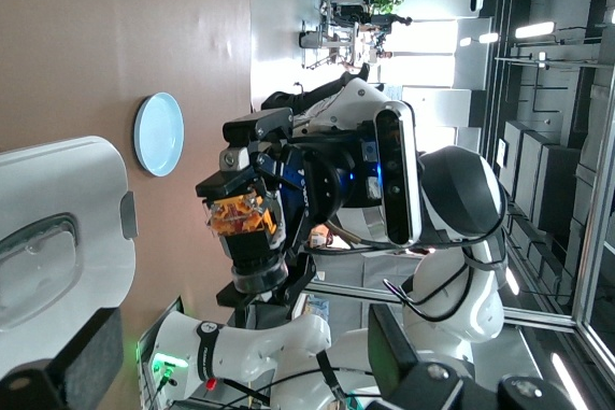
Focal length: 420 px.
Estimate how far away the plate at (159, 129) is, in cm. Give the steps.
Real size ≈ 18.2 cm
Opposite edges: (158, 94), (158, 175)
Apparent size = 175 - 94 = 81 px
Distance from the camera = focal length × real size / apparent size = 420 × 18.2 / 81 = 94.4 cm
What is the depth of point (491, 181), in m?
0.418
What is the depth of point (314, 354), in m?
0.913
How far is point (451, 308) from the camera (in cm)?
60.5
